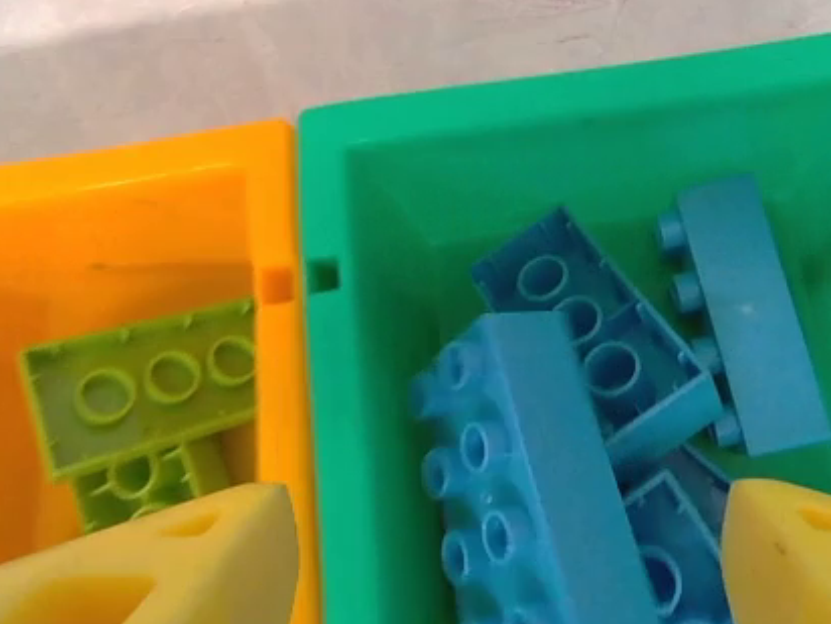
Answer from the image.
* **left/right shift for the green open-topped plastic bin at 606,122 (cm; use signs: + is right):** +2.0
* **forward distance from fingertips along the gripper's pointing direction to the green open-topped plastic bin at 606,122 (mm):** 81
